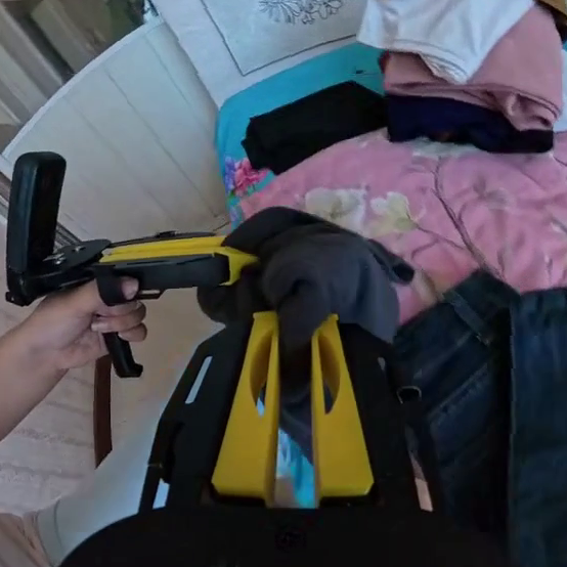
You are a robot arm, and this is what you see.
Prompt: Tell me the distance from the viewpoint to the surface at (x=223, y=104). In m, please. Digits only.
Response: 0.831

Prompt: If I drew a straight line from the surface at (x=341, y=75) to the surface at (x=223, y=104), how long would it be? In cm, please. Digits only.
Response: 37.8

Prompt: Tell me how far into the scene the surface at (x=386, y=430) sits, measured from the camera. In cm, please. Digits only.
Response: 6.6

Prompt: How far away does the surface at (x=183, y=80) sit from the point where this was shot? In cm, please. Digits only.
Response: 89.9

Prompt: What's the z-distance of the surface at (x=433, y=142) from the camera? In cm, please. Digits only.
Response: 42.4

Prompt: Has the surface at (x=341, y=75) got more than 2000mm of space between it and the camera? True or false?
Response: false

